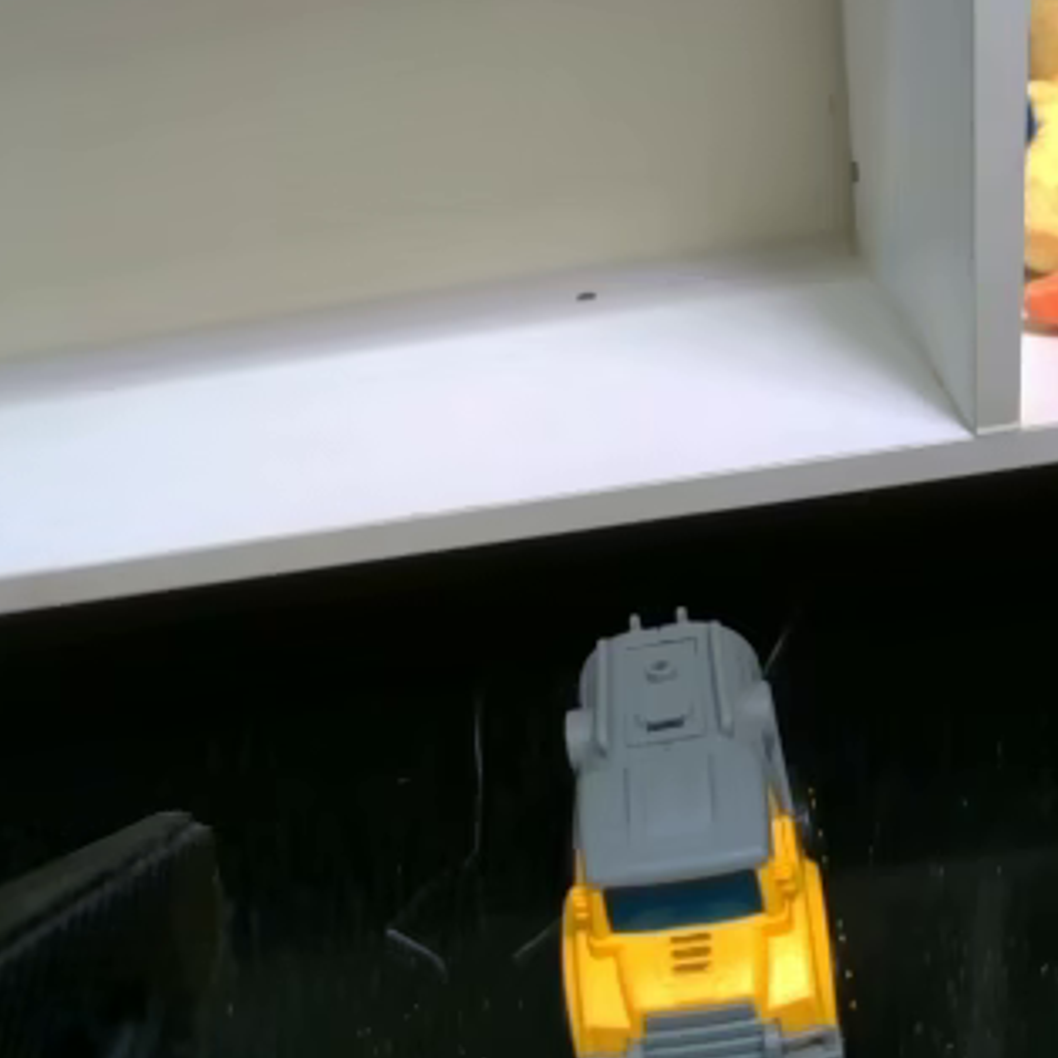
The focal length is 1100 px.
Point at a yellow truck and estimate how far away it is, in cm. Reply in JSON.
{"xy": [695, 904], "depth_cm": 22.5}
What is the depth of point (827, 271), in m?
0.418
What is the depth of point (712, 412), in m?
0.326
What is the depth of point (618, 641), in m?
0.279
